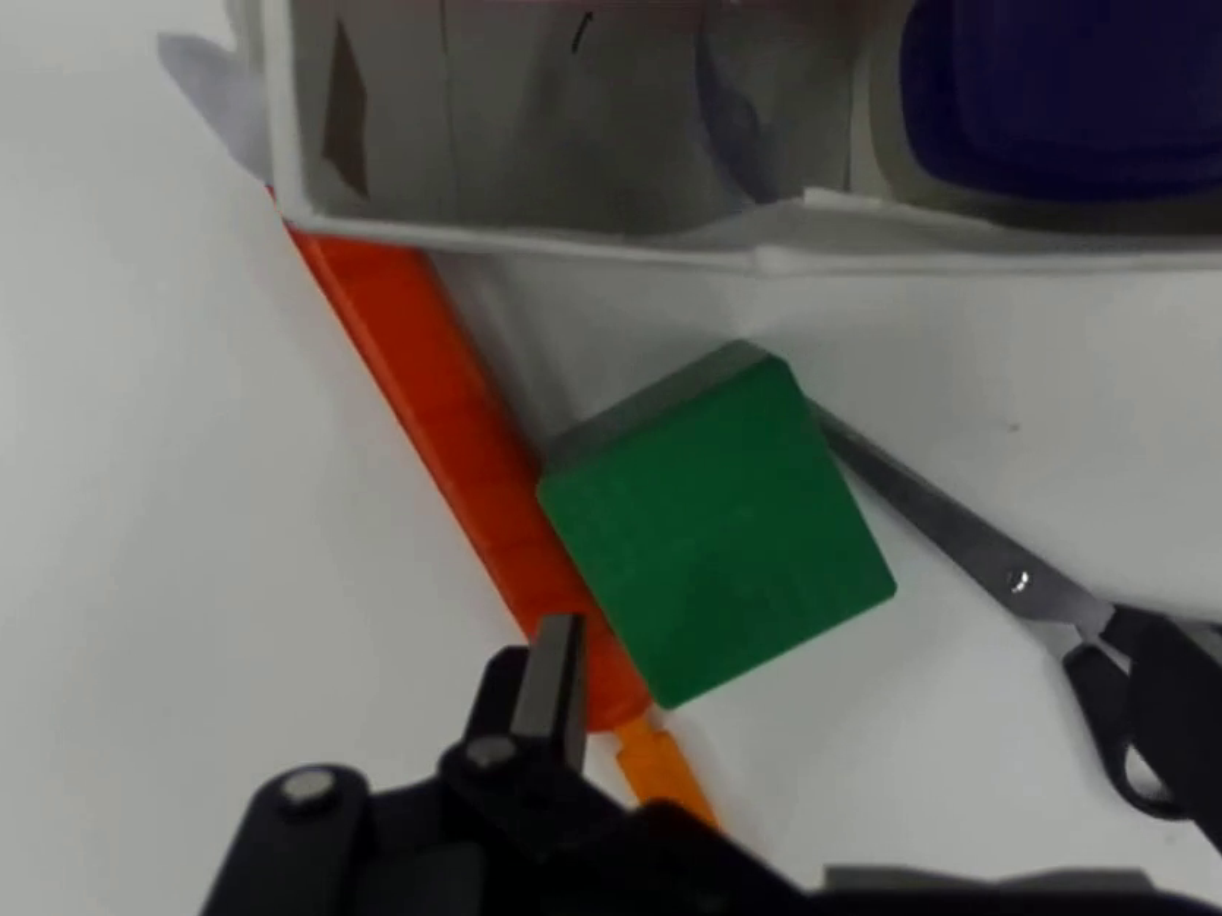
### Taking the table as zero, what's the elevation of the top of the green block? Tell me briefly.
It reaches 49 millimeters.

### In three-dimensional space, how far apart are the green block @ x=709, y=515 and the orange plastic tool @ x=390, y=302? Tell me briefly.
I'd say 79 millimeters.

